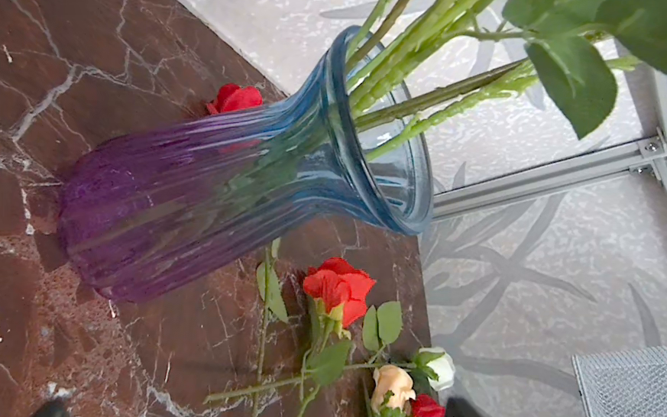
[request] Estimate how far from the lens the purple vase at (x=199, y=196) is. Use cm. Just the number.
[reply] 27.7
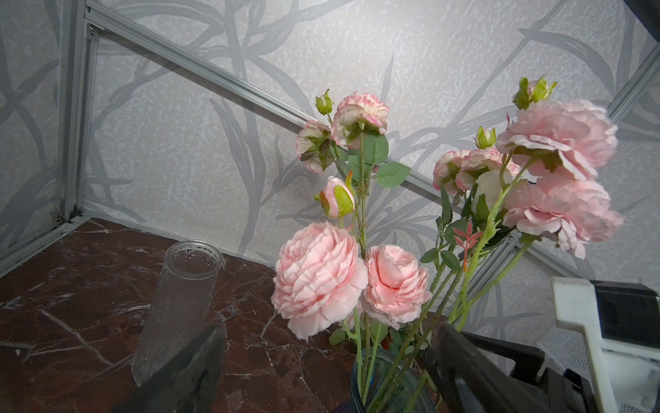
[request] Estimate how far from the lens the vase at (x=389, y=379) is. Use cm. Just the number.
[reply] 27.1
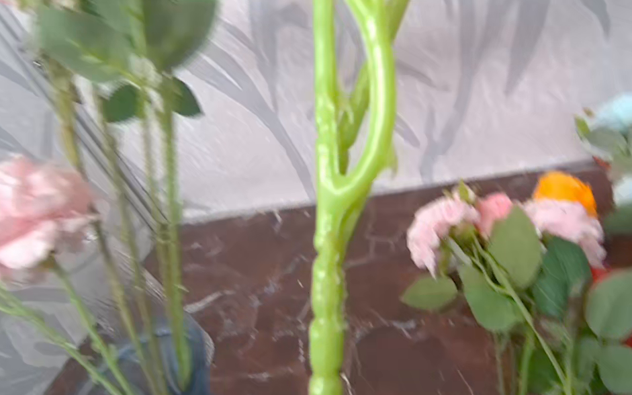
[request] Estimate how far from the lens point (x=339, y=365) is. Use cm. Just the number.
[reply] 7.9
